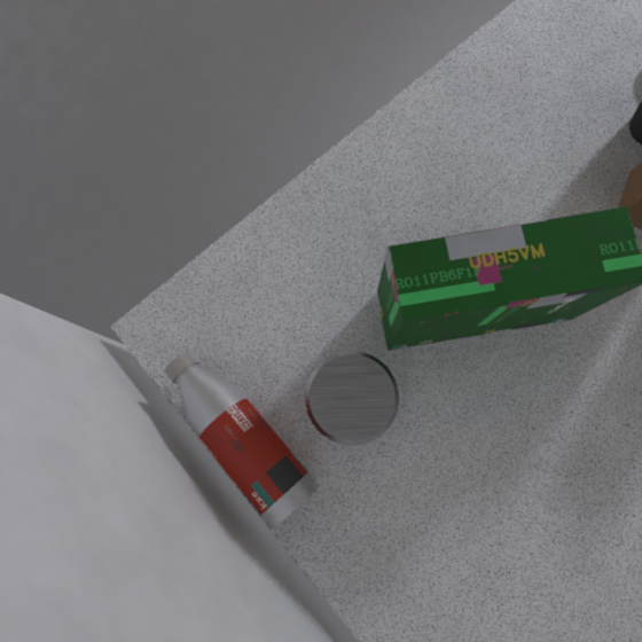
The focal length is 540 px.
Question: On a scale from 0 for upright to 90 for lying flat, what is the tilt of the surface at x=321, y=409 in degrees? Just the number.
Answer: 90

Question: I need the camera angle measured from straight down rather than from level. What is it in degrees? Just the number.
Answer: 12

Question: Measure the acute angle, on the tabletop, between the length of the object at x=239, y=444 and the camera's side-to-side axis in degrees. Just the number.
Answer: 49

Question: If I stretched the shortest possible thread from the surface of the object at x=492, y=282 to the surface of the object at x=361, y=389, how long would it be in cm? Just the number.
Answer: 1.7

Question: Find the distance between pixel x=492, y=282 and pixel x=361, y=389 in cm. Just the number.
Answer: 15.5

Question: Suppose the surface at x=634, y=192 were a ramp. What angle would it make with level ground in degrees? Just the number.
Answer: 90

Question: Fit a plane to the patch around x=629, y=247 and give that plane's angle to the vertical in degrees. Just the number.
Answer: 90

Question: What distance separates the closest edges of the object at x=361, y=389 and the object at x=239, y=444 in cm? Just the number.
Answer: 3.0

